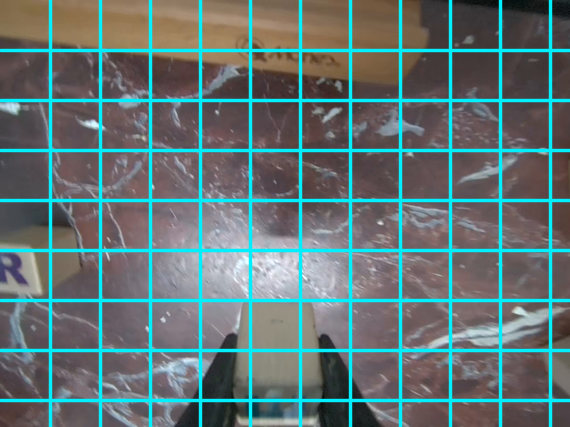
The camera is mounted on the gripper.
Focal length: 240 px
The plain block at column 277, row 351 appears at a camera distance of 8.4 centimetres.
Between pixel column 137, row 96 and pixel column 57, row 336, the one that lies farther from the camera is pixel column 57, row 336.
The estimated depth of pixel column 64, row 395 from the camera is 19.8 centimetres.
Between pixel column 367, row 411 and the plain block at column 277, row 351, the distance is 3.2 centimetres.
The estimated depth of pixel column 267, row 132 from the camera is 14.2 centimetres.
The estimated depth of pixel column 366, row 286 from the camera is 16.8 centimetres.
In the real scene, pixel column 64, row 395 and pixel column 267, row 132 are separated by 26.3 centimetres, point to point.
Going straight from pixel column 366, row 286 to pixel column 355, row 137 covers 9.3 centimetres.
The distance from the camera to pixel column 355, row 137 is 14.2 centimetres.
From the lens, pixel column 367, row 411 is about 6.2 centimetres away.
